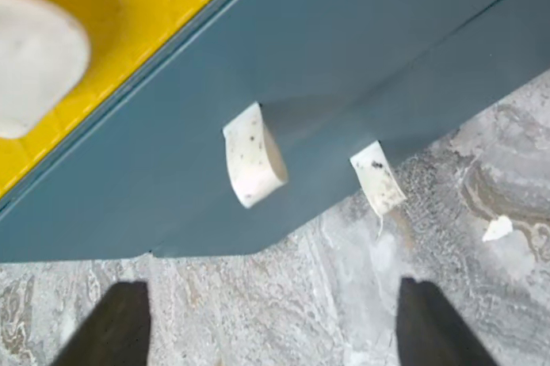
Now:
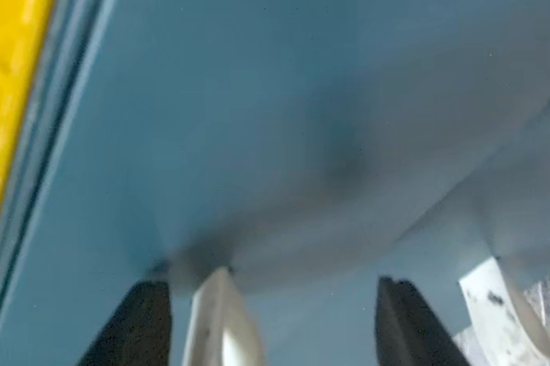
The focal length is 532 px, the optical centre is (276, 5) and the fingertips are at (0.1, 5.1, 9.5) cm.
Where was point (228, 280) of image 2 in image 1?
[259, 112]
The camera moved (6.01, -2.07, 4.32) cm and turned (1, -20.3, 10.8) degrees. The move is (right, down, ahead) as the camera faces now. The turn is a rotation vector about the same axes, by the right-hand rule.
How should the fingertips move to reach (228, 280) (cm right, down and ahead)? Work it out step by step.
Match in image 1: (259, 112)
Lens distortion: small
With the camera's turn undone = (259, 112) rotated by (-1, 20.3, -10.8) degrees = (476, 111)
Parallax in x = 476 - 228 = 248 px
Pixels from centre = 476 - 276 = 200 px
Depth = (focal length × move right - pixels from centre × move ahead) / parallax = (532 × 6.01 - 200 × 4.32) / 248 = (3197.32 - 864) / 248 = 2333.32 / 248 = 9.4 cm
Right of the camera ≈ -0.9 cm
Down from the camera ≈ 4.6 cm
From the fingertips = (right, down, depth) - fingertips = (-0.9, 4.6, 9.4) - (0.1, 5.1, 9.5) = (-1.0, -0.5, -0.1) cm
Between the fingers? yes
